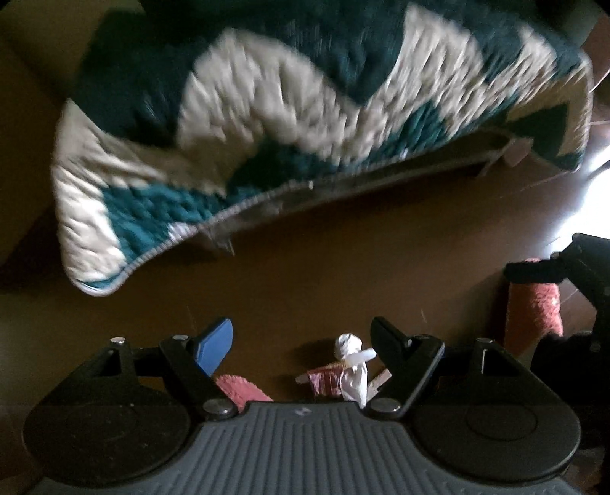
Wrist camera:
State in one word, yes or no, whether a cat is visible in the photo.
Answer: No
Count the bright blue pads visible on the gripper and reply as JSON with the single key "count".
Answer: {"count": 1}
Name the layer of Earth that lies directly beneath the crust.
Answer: The mantle
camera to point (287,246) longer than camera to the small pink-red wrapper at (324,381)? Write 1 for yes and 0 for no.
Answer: 1
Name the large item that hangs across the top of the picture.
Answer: A quilted fabric cover
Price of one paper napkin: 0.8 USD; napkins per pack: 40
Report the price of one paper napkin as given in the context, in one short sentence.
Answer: One paper napkin costs 0.8 USD.
